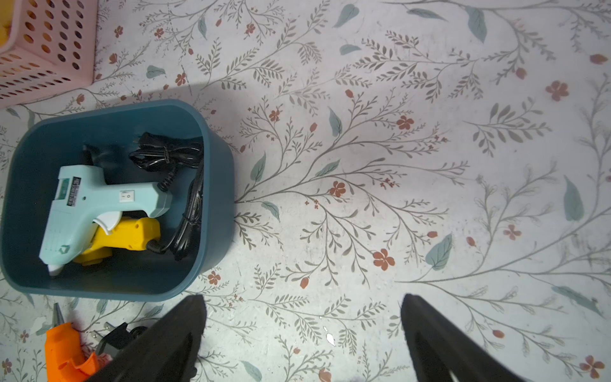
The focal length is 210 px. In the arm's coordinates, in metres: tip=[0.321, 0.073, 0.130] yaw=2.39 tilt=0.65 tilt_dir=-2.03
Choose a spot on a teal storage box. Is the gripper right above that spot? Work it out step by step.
Teal storage box: at (134, 276)
Spot straight below the gripper: (330, 261)
Gap right in the picture ≈ -0.200 m
Gap up in the picture ≈ -0.017 m
Picture right, in the arm's axes = (cos(yaw), sin(yaw)) = (cos(2.39), sin(2.39)) = (-0.731, 0.683)
Picture up, in the arm's axes = (-sin(yaw), cos(yaw)) = (-0.683, -0.731)
Move = gap right × picture right + gap up × picture up = -0.200 × (-0.731, 0.683) + (-0.017) × (-0.683, -0.731) = (0.158, -0.124) m
New position = tip + move = (0.321, 0.073) + (0.158, -0.124) = (0.479, -0.051) m
Length of the move = √(0.158² + (-0.124)²) = 0.201 m
Lined up (within 0.02 m)? 0.201 ≥ 0.02, so no
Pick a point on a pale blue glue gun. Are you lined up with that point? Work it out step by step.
Pale blue glue gun: at (90, 203)
Spot straight below the gripper: (330, 261)
Gap right in the picture ≈ -0.242 m
Gap up in the picture ≈ 0.052 m
Picture right, in the arm's axes = (cos(yaw), sin(yaw)) = (cos(2.39), sin(2.39)) = (-0.731, 0.683)
Picture up, in the arm's axes = (-sin(yaw), cos(yaw)) = (-0.683, -0.731)
Move = gap right × picture right + gap up × picture up = -0.242 × (-0.731, 0.683) + 0.052 × (-0.683, -0.731) = (0.141, -0.203) m
New position = tip + move = (0.321, 0.073) + (0.141, -0.203) = (0.462, -0.130) m
Length of the move = √(0.141² + (-0.203)²) = 0.247 m
Lined up (within 0.02 m)? 0.247 ≥ 0.02, so no
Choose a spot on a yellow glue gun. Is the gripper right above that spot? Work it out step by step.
Yellow glue gun: at (130, 236)
Spot straight below the gripper: (330, 261)
Gap right in the picture ≈ -0.209 m
Gap up in the picture ≈ 0.021 m
Picture right, in the arm's axes = (cos(yaw), sin(yaw)) = (cos(2.39), sin(2.39)) = (-0.731, 0.683)
Picture up, in the arm's axes = (-sin(yaw), cos(yaw)) = (-0.683, -0.731)
Move = gap right × picture right + gap up × picture up = -0.209 × (-0.731, 0.683) + 0.021 × (-0.683, -0.731) = (0.138, -0.158) m
New position = tip + move = (0.321, 0.073) + (0.138, -0.158) = (0.459, -0.085) m
Length of the move = √(0.138² + (-0.158)²) = 0.210 m
Lined up (within 0.02 m)? 0.210 ≥ 0.02, so no
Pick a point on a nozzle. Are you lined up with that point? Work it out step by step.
Nozzle: at (58, 321)
Spot straight below the gripper: (330, 261)
Gap right in the picture ≈ -0.351 m
Gap up in the picture ≈ -0.084 m
Picture right, in the arm's axes = (cos(yaw), sin(yaw)) = (cos(2.39), sin(2.39)) = (-0.731, 0.683)
Picture up, in the arm's axes = (-sin(yaw), cos(yaw)) = (-0.683, -0.731)
Move = gap right × picture right + gap up × picture up = -0.351 × (-0.731, 0.683) + (-0.084) × (-0.683, -0.731) = (0.314, -0.178) m
New position = tip + move = (0.321, 0.073) + (0.314, -0.178) = (0.635, -0.105) m
Length of the move = √(0.314² + (-0.178)²) = 0.361 m
Lined up (within 0.02 m)? 0.361 ≥ 0.02, so no
